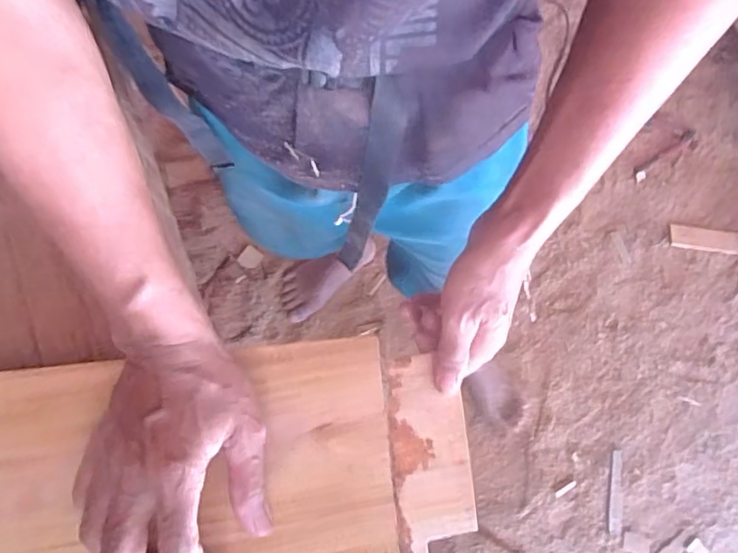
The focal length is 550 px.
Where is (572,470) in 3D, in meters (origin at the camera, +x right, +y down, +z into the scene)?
(0.405, 0.387, 1.035)

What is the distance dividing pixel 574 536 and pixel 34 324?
948mm

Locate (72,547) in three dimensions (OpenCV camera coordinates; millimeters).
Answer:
(-184, 173, 373)

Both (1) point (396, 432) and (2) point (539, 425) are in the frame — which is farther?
(2) point (539, 425)

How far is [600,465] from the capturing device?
1033 mm

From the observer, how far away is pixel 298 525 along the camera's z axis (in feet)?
1.225

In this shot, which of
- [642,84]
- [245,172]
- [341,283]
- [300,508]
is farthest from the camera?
[341,283]

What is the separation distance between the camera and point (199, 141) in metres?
0.526

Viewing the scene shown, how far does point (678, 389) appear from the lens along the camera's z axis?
3.553 ft

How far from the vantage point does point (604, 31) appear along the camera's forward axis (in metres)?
0.315

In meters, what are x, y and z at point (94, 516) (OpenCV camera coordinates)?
(-0.159, 0.143, 0.347)

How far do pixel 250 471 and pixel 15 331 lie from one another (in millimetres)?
220

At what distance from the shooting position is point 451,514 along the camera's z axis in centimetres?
38.0

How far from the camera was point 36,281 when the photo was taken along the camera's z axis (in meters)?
0.466

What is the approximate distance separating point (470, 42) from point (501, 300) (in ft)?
0.546

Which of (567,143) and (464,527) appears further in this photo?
(464,527)

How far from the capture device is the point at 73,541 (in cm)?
37.4

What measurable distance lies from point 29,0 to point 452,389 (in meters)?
0.324

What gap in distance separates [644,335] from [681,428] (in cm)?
20.7

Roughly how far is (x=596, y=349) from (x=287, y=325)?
0.658 meters

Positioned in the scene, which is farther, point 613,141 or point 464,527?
point 464,527

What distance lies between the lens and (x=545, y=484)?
39.98 inches

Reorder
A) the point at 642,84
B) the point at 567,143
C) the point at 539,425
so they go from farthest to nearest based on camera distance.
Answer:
the point at 539,425, the point at 567,143, the point at 642,84
